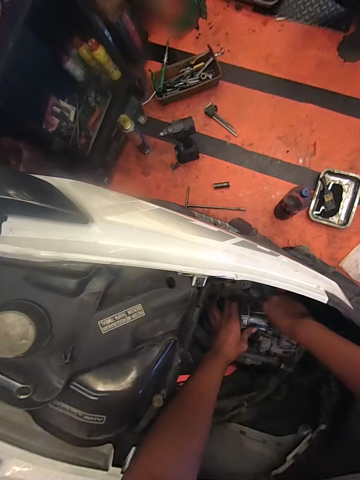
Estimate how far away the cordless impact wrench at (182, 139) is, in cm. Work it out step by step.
Edge pixels: (174, 120), (185, 163)
Real span across the line of sight ≈ 20.2 cm
Apparent span = √((185 - 174)² + (163 - 120)²) = 44 px
Focal length ≈ 200 px
Depth = focal length · real span / apparent span = 200 · 20.2 / 44 = 91.8 cm
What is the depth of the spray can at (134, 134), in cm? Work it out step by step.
Edge pixels: (119, 115), (148, 153)
Real span across the line of sight ≈ 22.2 cm
Apparent span = √((148 - 119)² + (153 - 115)²) = 48 px
Depth = focal length · real span / apparent span = 200 · 22.2 / 48 = 92.5 cm
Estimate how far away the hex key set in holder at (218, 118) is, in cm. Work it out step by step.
Edge pixels: (204, 108), (237, 134)
Real span across the line of sight ≈ 21.4 cm
Apparent span = √((237 - 204)² + (134 - 108)²) = 42 px
Depth = focal length · real span / apparent span = 200 · 21.4 / 42 = 101.9 cm
